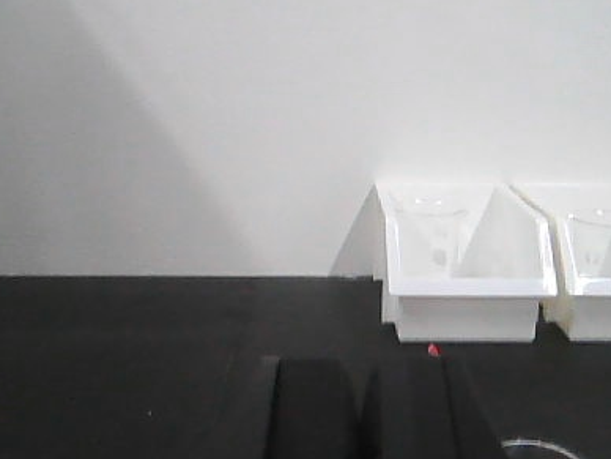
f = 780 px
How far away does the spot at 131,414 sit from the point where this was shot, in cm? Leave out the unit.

60.1

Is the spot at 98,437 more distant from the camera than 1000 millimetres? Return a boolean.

false

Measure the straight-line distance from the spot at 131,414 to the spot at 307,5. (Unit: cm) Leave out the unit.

47.8

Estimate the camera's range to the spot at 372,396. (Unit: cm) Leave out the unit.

10.2

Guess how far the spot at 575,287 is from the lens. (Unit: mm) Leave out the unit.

688

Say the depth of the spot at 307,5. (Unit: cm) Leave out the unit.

85.2

